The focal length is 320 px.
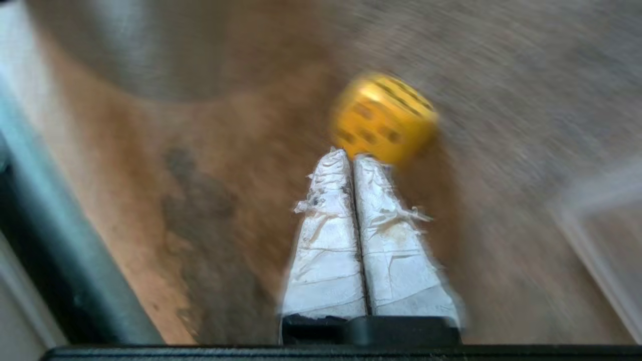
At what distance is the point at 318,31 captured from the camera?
0.850ft

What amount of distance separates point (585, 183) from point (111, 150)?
2.057 ft

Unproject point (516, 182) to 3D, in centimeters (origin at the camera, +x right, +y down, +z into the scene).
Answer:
(12.8, 0.0, 21.3)

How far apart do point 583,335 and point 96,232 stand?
864 mm

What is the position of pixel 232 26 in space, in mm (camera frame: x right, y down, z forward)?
(-86, -150, 308)

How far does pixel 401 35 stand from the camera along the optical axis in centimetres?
22.4

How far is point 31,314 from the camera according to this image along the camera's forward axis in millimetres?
711

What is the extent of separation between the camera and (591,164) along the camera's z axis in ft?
0.614

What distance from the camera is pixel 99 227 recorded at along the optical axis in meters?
0.711

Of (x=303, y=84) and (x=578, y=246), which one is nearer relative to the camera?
(x=578, y=246)

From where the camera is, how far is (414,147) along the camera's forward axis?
0.655ft

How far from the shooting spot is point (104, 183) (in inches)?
23.96

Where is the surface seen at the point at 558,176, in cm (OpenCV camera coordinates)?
(14.5, -0.4, 19.8)

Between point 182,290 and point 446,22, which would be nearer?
point 446,22

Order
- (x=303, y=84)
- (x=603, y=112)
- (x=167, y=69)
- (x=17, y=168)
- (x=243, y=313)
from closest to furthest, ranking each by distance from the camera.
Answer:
(x=603, y=112) < (x=303, y=84) < (x=167, y=69) < (x=243, y=313) < (x=17, y=168)

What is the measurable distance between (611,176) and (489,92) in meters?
0.083

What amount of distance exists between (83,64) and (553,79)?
2.026 feet

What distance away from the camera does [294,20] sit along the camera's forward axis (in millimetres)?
268

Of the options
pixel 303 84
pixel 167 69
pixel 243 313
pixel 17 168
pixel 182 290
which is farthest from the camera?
pixel 17 168

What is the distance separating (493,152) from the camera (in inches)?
8.46

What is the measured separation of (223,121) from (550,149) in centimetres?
30.2

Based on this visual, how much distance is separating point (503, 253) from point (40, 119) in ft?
2.952

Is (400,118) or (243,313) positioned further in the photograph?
(243,313)
